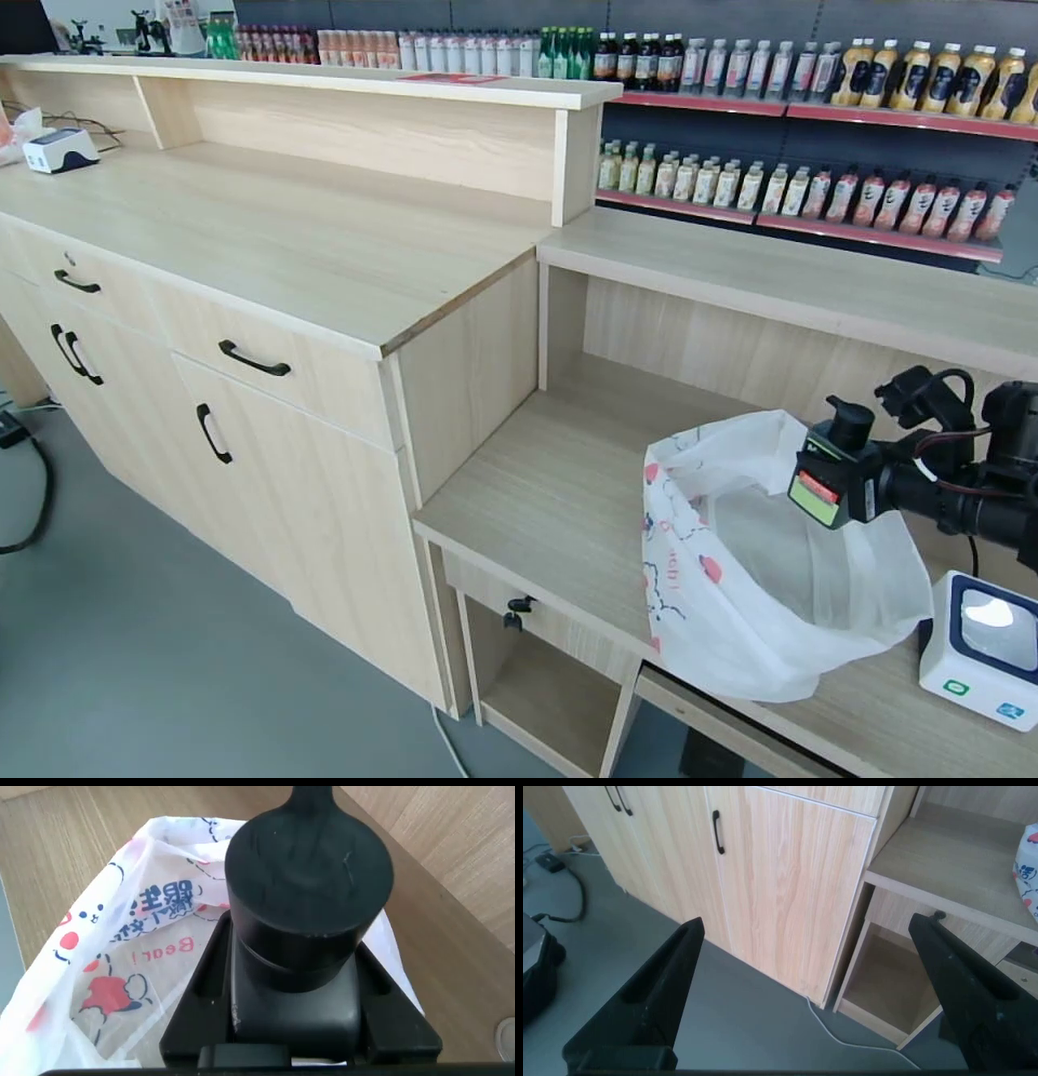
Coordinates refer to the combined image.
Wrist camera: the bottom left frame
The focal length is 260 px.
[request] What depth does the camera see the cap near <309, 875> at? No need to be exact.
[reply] around 48 mm
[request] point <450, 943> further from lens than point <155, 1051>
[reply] yes
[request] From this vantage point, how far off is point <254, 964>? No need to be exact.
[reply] around 65 mm
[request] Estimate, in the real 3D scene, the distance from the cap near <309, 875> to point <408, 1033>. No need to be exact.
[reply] around 52 mm
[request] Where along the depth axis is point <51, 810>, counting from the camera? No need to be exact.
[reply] around 361 mm
